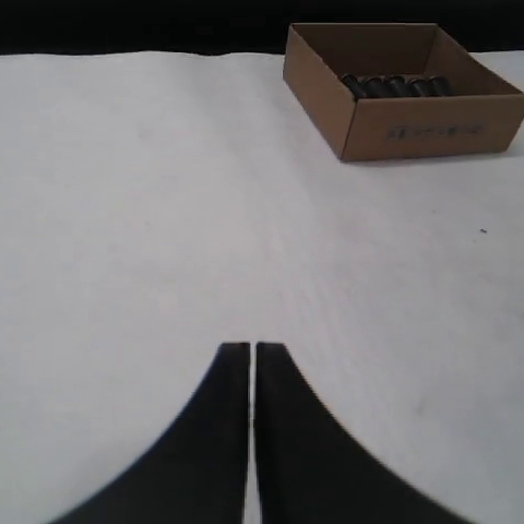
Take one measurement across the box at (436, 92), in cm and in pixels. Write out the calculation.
Physical size: about 18.6 cm
Endpoints: (292, 92), (523, 92)
Size in the image = 523 - 292 = 231 px
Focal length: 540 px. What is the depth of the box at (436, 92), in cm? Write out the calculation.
Distance from the camera = focal length * physical size / size in the image = 540 * 18.6 / 231 = 43.5 cm
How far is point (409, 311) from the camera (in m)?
0.304
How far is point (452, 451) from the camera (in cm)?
24.1
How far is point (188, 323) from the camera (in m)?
0.284
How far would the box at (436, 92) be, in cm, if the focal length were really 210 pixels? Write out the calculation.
Distance from the camera = focal length * physical size / size in the image = 210 * 18.6 / 231 = 16.9 cm
